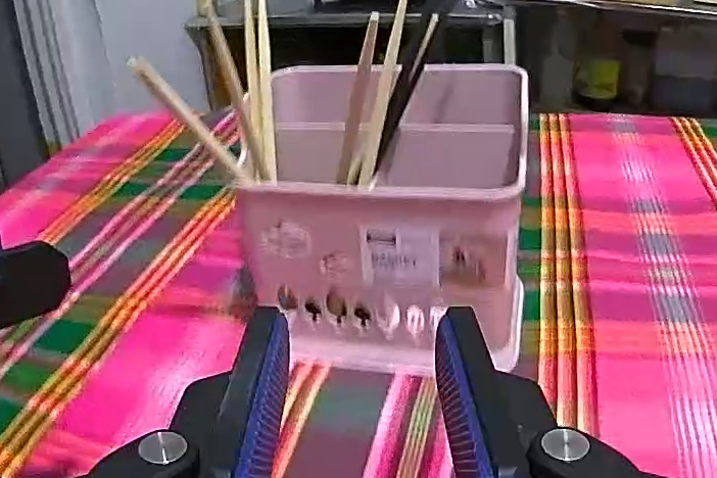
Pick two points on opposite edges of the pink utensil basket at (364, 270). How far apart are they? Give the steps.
Actual size ≈ 13.8 cm
Opposite edges: (239, 213), (518, 221)
Apparent size = sqrt((518 - 239)^2 + (221 - 213)^2) = 279 px
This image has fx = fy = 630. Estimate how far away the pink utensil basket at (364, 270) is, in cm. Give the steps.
Distance = focal length * actual size / apparent size = 630 * 13.8 / 279 = 31.2 cm
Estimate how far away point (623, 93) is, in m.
1.469
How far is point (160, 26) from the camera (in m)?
1.370
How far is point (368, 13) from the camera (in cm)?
127.7
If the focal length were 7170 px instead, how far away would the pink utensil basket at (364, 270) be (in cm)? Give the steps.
Distance = focal length * actual size / apparent size = 7170 * 13.8 / 279 = 354.6 cm
